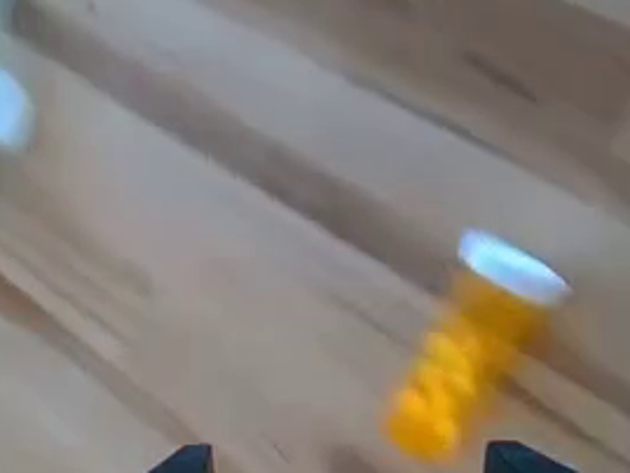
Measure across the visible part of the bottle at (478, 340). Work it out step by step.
Actual size ~ 6.7 cm
Edges: (420, 457), (523, 252)
Size in the image = sqrt((523 - 420)**2 + (457 - 252)**2) = 229 px
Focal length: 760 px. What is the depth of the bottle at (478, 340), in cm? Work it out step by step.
Depth = focal length * actual size / size in the image = 760 * 6.7 / 229 = 22.2 cm
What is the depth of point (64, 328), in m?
0.303
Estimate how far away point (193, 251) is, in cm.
26.9
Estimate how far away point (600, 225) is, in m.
0.204
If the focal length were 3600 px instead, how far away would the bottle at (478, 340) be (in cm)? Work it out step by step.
Depth = focal length * actual size / size in the image = 3600 * 6.7 / 229 = 105.3 cm
